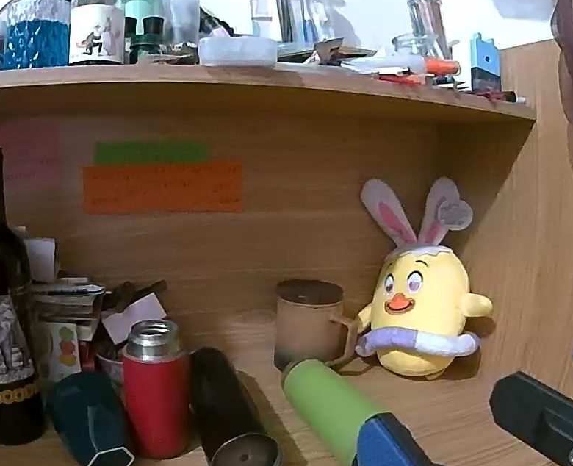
How far does point [408, 270] lie from the point of view of this shot?
[A] 98.8 cm
[B] 59.4 cm
[C] 35.7 cm
[D] 21.5 cm
[B] 59.4 cm
Find the depth of point [19, 287].
[A] 35.2 cm
[B] 24.6 cm
[C] 50.4 cm
[A] 35.2 cm
What distance is point [338, 440] from the camera at?
[A] 23.5 cm
[B] 15.0 cm
[C] 36.9 cm
[D] 57.7 cm
[C] 36.9 cm
For this image, determine the depth of point [356, 295].
[A] 44.8 cm
[B] 29.2 cm
[C] 19.0 cm
[D] 68.9 cm
[D] 68.9 cm
Depth estimate for point [332, 81], please.
[A] 39.4 cm
[B] 83.7 cm
[C] 378.0 cm
[D] 177.8 cm
[A] 39.4 cm
What distance separates point [522, 151] from the camera?
[A] 52.0 cm
[B] 106.6 cm
[A] 52.0 cm
So how far away from us is point [494, 206] in this picture?
[A] 57.7 cm
[B] 38.5 cm
[A] 57.7 cm
